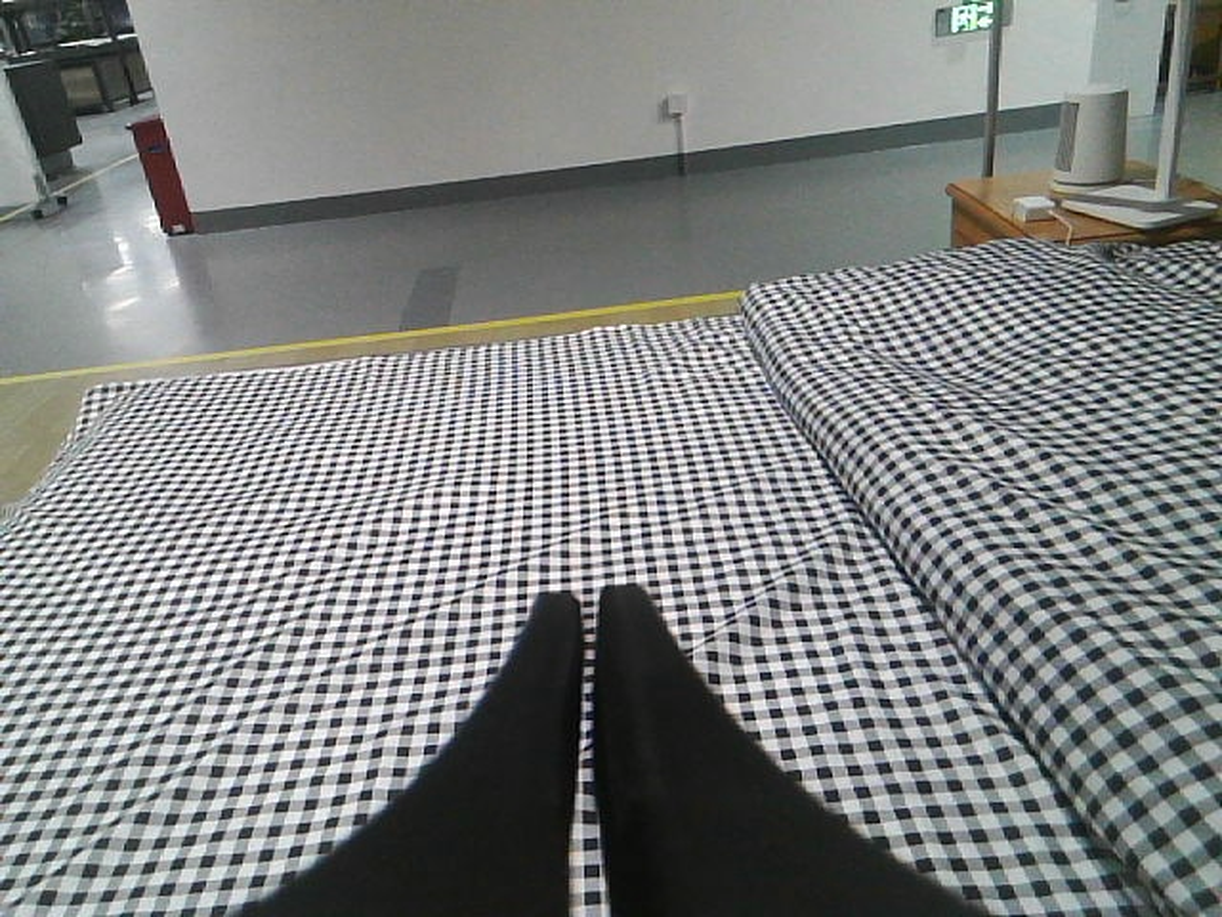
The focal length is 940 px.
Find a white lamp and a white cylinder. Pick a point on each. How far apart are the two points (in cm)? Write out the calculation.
White lamp: pixel (1131, 205), depth: about 169.6 cm
White cylinder: pixel (1093, 113), depth: about 178.9 cm
Gap in the image plane: about 19.4 cm
Depth gap = 178.9 - 169.6 = 9.3 cm
Distance = sqrt(gap in the image plane^2 + depth gap^2) = sqrt(19.4^2 + 9.3^2) = 21.5 cm
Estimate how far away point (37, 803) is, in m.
0.724
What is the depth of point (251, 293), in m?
3.881
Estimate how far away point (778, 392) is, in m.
1.205
